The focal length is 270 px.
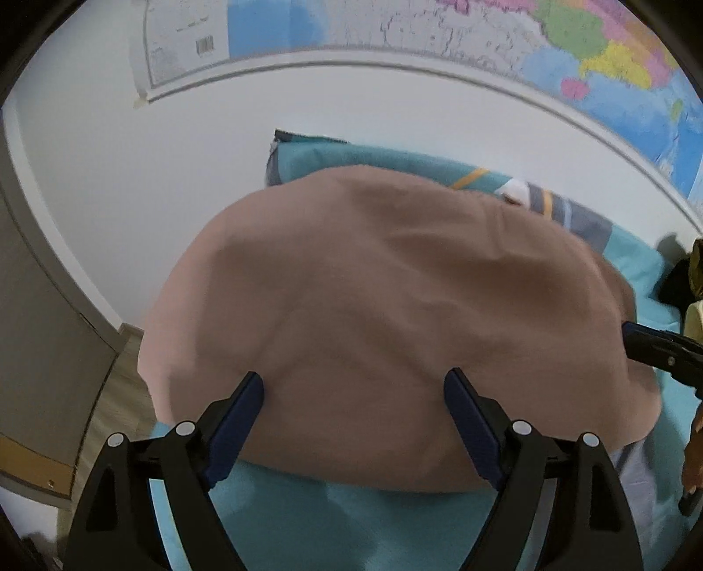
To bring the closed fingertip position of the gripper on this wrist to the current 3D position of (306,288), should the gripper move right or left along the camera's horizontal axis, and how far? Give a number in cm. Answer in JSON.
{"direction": "left", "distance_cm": 2.4}

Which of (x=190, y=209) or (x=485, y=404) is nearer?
(x=485, y=404)

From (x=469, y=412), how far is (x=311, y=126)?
0.30m

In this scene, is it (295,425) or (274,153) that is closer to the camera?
(295,425)

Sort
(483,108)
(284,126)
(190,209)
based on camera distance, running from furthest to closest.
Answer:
(190,209) > (284,126) > (483,108)

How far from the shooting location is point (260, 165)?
0.30 m

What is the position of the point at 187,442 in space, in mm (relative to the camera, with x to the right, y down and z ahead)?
(-49, 42, 61)

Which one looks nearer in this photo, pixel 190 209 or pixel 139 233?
pixel 190 209

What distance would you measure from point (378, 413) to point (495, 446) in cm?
5.6

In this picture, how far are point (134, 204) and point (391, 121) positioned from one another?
0.51m

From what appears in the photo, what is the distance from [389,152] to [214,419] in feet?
0.91

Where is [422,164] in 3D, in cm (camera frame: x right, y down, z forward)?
(7.5, -14.2, 25.3)

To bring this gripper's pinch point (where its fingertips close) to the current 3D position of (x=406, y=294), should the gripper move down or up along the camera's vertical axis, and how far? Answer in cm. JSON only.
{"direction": "up", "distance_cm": 3.8}

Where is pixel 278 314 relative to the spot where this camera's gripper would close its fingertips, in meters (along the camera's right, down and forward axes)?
(-0.038, -0.027, 0.007)

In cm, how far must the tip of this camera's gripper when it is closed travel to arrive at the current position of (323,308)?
3.4

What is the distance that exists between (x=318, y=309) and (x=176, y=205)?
1.354 ft

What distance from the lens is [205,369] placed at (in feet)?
0.41

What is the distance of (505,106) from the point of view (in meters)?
0.18

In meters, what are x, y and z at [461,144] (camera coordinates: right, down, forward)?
(0.114, -0.163, 0.233)

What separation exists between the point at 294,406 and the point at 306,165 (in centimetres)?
25.5

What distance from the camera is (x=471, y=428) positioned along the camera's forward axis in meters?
0.08

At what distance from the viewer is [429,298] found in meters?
0.14

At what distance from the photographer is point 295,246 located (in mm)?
156

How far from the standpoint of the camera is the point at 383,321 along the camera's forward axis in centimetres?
12.7

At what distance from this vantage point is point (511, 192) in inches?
9.56

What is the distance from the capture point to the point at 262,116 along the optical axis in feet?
0.82

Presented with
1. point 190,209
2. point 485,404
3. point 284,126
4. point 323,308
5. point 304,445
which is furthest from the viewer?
point 190,209
